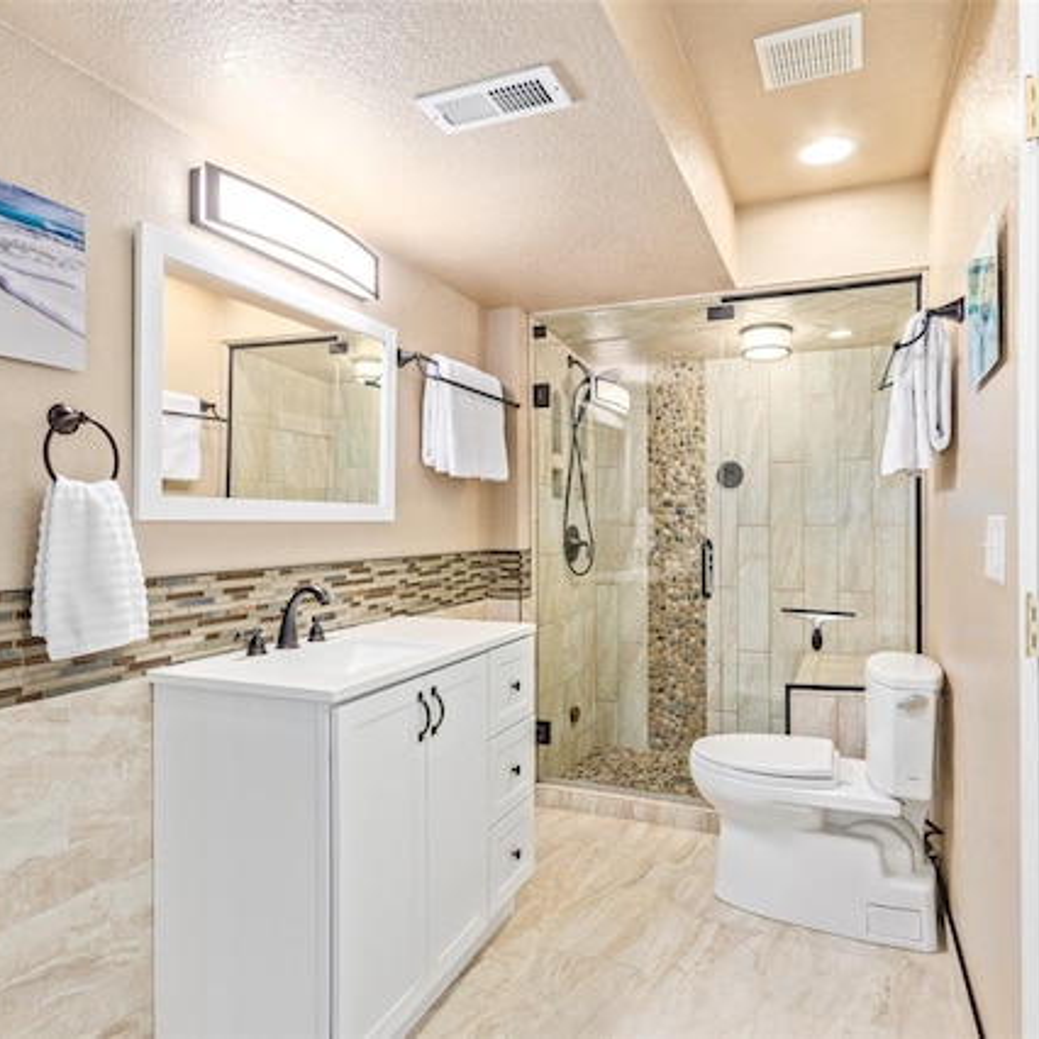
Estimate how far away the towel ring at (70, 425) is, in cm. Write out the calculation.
Endpoints: (41, 447), (119, 447)
Real size ≈ 15.9 cm
Apparent size = 119 − 41 = 78 px
Focal length ≈ 730 px
Distance from the camera = focal length × real size ÷ apparent size = 730 × 15.9 ÷ 78 = 148.8 cm
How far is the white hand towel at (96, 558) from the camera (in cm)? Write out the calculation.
Endpoints: (87, 481), (86, 656)
Real size ≈ 34.9 cm
Apparent size = √((87 − 86)² + (656 − 481)²) = 175 px
Distance from the camera = focal length × real size ÷ apparent size = 730 × 34.9 ÷ 175 = 145.6 cm
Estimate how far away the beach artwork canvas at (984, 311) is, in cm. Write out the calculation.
Endpoints: (984, 228), (982, 385)
Real size ≈ 33.1 cm
Apparent size = √((984 − 982)² + (385 − 228)²) = 157 px
Distance from the camera = focal length × real size ÷ apparent size = 730 × 33.1 ÷ 157 = 153.9 cm
